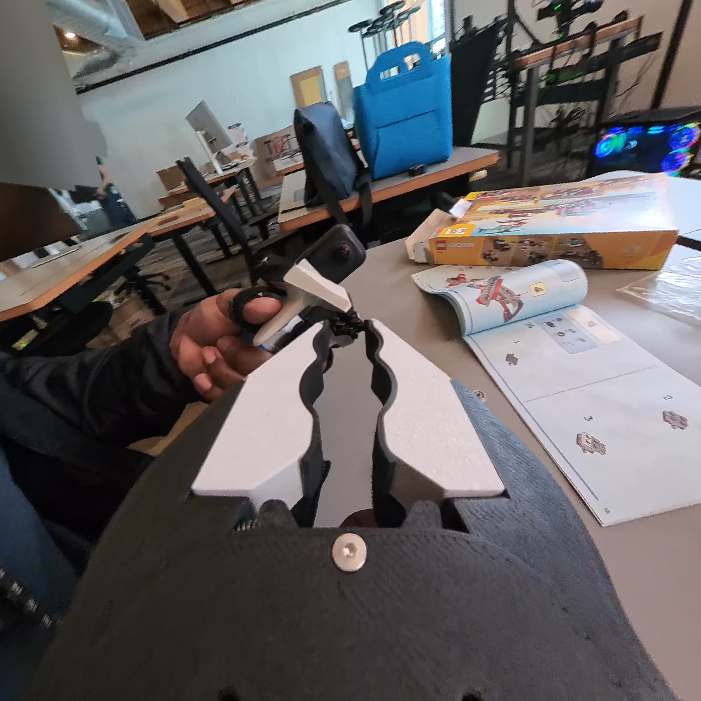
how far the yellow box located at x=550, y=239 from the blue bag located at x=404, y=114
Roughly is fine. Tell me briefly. The yellow box located at x=550, y=239 and the blue bag located at x=404, y=114 are 85 centimetres apart.
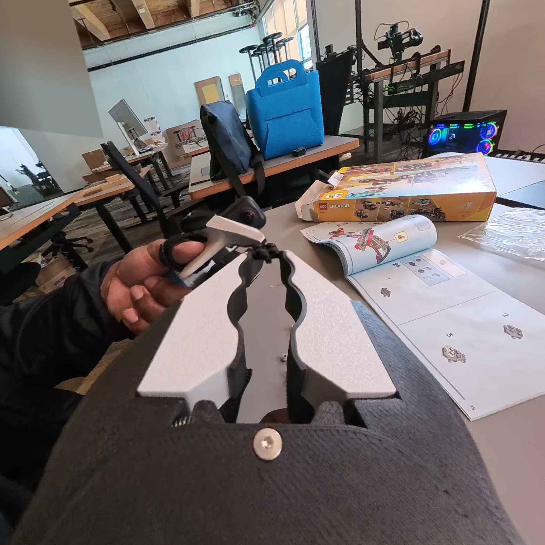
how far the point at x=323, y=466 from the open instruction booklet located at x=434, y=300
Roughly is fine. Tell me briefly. The point at x=323, y=466 and the open instruction booklet located at x=434, y=300 are 28 centimetres apart.
